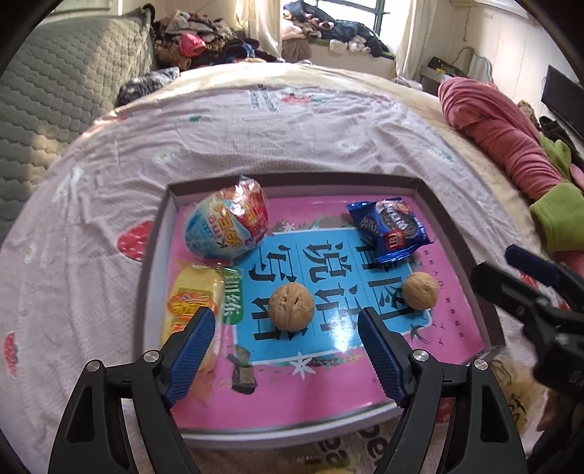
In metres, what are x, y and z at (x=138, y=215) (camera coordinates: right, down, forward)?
(-0.170, -0.039, 0.214)

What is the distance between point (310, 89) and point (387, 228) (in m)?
0.568

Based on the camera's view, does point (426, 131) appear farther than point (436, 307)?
Yes

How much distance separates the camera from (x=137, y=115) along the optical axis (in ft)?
1.292

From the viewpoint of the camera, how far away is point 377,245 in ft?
0.638

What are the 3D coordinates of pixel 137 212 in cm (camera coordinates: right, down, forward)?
(-17.4, -4.3, 21.6)

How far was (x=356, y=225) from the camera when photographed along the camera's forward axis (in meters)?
0.223

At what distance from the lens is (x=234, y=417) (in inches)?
4.70

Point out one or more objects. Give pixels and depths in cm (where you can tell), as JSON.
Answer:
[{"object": "rolled red blanket", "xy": [500, 131]}, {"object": "grey quilted headboard", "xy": [47, 95]}, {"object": "shallow box tray", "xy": [456, 233], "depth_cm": 19.9}, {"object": "yellow snack packet", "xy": [192, 303], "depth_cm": 14.0}, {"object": "blue cookie packet", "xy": [391, 228], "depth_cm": 19.4}, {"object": "pink strawberry-print bedsheet", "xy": [256, 139], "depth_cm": 30.6}]

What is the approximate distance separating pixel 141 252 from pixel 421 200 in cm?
32.9

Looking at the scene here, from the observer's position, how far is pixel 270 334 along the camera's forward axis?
159mm

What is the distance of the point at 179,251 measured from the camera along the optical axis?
7.52 inches

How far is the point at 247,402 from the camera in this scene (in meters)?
0.127

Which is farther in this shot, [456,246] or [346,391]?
[456,246]

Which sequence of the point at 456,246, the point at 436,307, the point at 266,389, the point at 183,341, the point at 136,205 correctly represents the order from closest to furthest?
the point at 183,341 → the point at 266,389 → the point at 436,307 → the point at 456,246 → the point at 136,205

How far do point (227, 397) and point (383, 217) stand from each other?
0.201 meters

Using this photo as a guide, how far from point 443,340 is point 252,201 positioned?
0.679 ft

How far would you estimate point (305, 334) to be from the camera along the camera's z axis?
0.523ft
